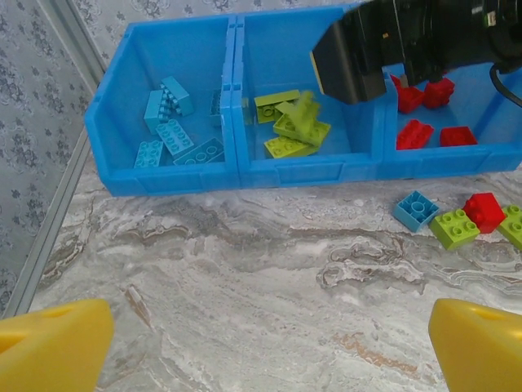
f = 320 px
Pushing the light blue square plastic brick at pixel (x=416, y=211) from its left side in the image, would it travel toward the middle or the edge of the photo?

The edge

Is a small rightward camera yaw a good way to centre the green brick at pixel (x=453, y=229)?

Yes

